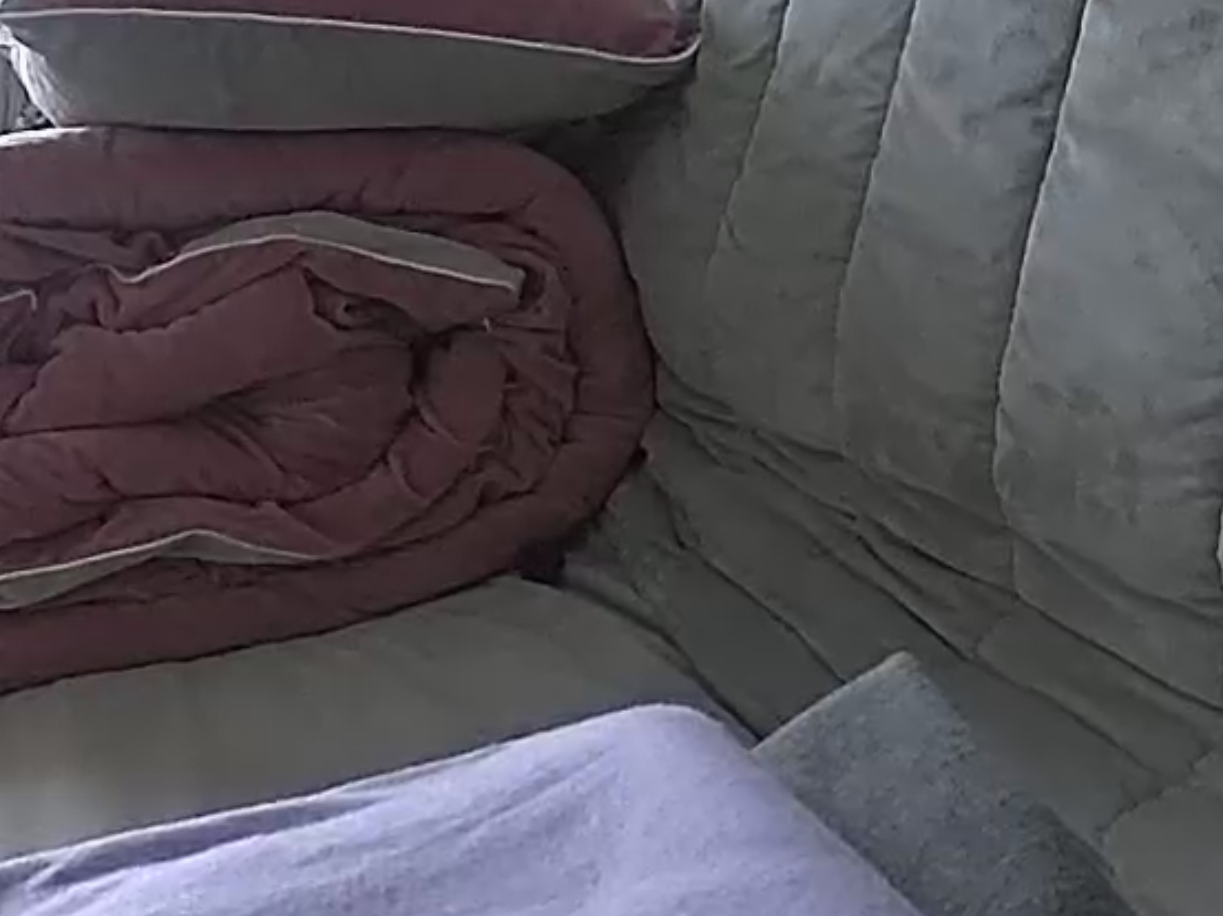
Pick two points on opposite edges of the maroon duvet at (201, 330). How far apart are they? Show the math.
Actual size: about 30.3 cm
Opposite edges: (164, 132), (260, 641)
Size in the image = sqrt((260 - 164)^2 + (641 - 132)^2) = 518 px
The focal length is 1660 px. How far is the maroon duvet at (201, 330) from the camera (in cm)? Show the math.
Distance from the camera = focal length * actual size / size in the image = 1660 * 30.3 / 518 = 97.1 cm
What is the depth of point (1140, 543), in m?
0.530
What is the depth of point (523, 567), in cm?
98.9
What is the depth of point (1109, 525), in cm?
54.6
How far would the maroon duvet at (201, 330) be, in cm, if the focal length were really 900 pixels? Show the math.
Distance from the camera = focal length * actual size / size in the image = 900 * 30.3 / 518 = 52.6 cm
